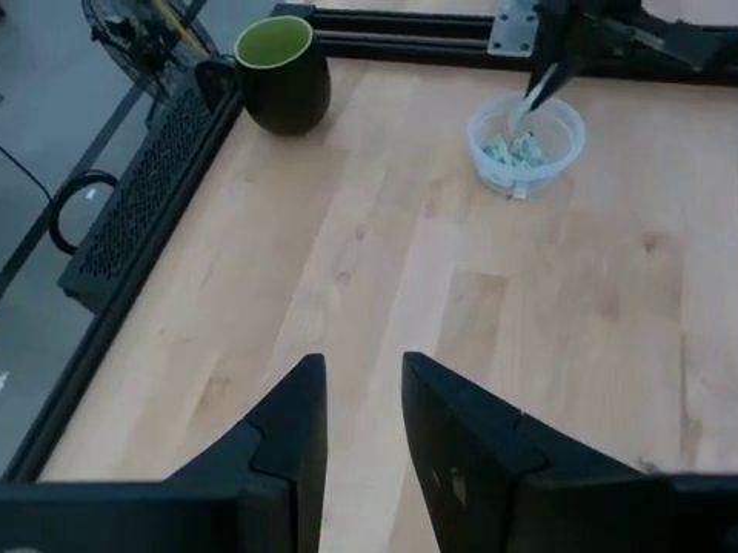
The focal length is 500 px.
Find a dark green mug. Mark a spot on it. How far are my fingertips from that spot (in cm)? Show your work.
Where the fingertips would meet: at (359, 368), depth ≈ 11.0 cm
Dark green mug: at (283, 69), depth ≈ 49.4 cm
Ahead = object depth − fingertip depth = 49.4 − 11.0 = 38.4 cm
Right of the fingertips ≈ -3.9 cm
Down from the fingertips ≈ -23.0 cm
Total distance = √(ahead² + right² + down²) = √(38.4² + (-3.9)² + (-23.0)²) = 44.9 cm
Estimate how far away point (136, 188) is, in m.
0.959
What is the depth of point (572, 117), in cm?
46.4
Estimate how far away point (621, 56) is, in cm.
53.4
